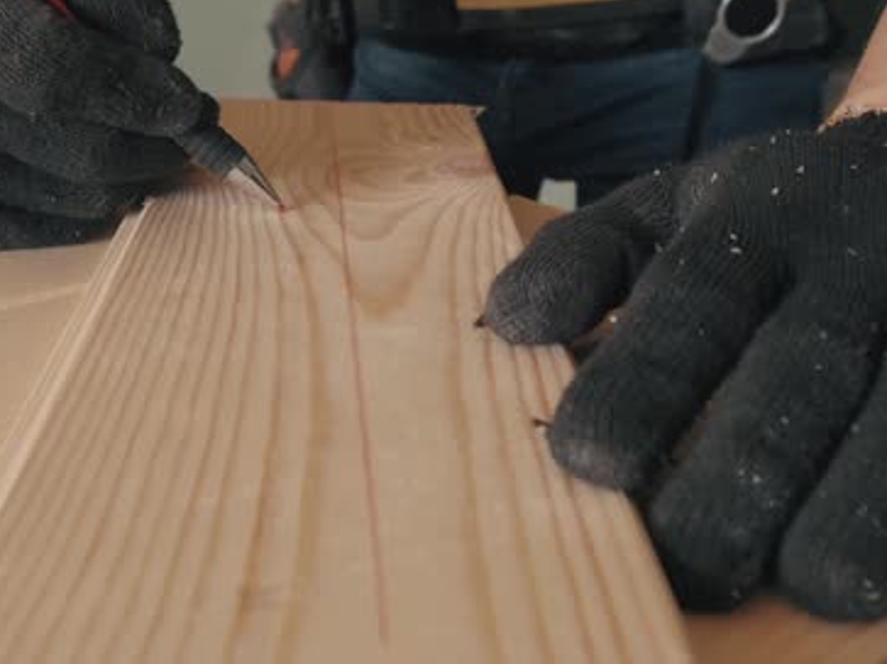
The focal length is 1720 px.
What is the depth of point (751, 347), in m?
0.709
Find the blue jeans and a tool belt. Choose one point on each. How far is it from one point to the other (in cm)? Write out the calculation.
Blue jeans: pixel (599, 108), depth ≈ 124.4 cm
Tool belt: pixel (573, 8), depth ≈ 121.6 cm
Difference in the image plane ≈ 7.2 cm
Depth difference = 124.4 − 121.6 = 2.8 cm
Total distance = √(difference in the image plane² + depth difference²) = √(7.2² + 2.8²) = 7.7 cm
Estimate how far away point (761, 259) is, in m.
0.730
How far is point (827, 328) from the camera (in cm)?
70.5
